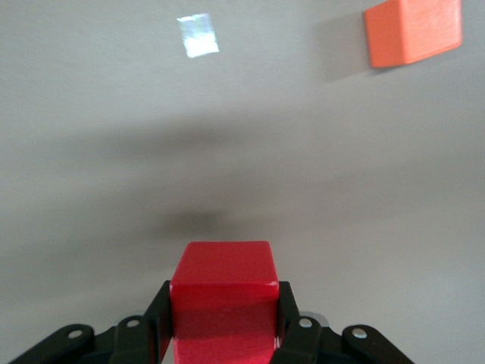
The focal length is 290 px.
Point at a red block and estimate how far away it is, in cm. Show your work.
Position in the image: (224, 287)
Edge pixels: (170, 302), (276, 302)
Span in pixels = 276 - 170 = 106 px
True span: about 4.8 cm
Distance from the camera = focal length * true span / span in pixels = 290 * 4.8 / 106 = 13.1 cm
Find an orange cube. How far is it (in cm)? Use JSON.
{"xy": [408, 30], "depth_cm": 22.3}
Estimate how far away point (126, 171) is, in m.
0.261
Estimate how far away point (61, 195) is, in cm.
25.6
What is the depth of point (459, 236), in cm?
35.3
